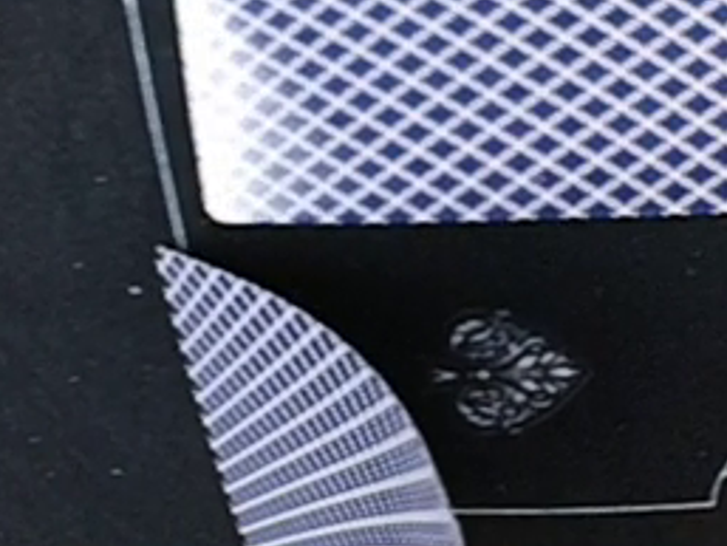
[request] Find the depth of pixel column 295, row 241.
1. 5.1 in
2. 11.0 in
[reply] 1. 5.1 in
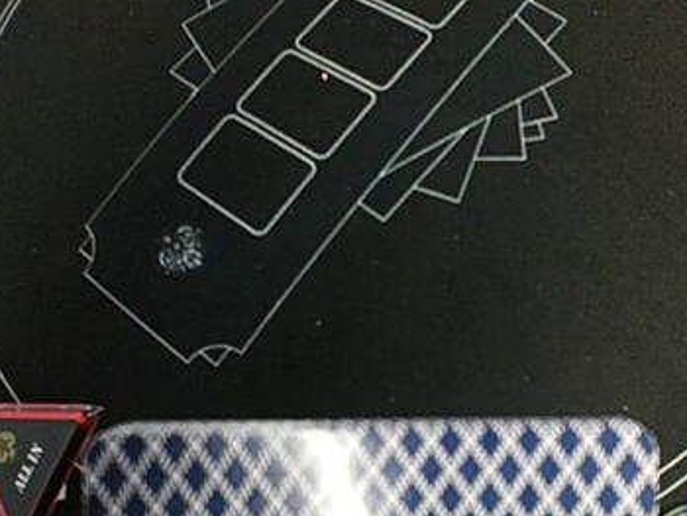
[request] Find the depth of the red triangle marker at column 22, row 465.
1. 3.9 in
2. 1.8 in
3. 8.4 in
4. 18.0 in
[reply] 3. 8.4 in
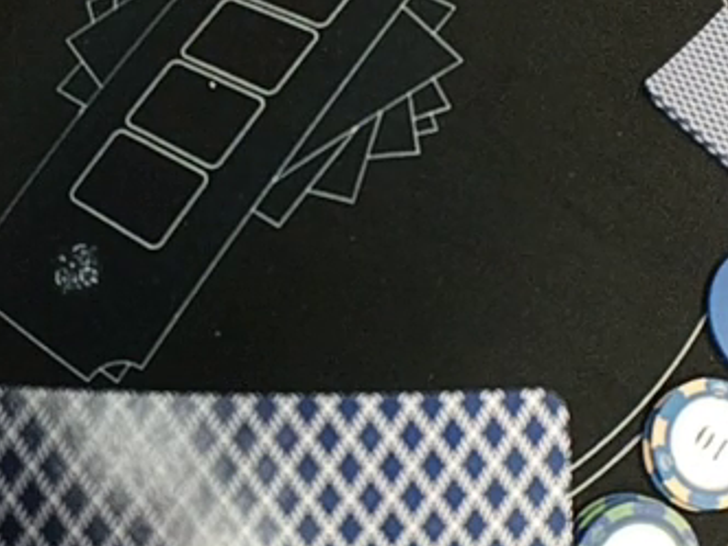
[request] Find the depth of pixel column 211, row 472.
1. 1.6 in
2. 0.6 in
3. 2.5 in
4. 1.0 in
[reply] 3. 2.5 in
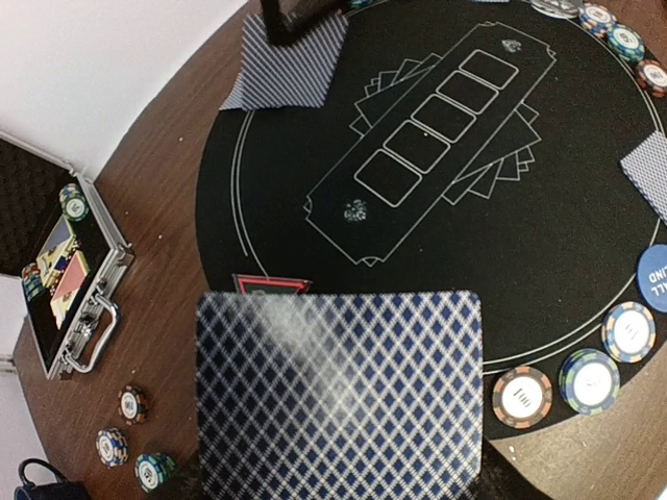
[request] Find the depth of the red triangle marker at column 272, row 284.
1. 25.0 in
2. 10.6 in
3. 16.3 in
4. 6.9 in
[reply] 2. 10.6 in
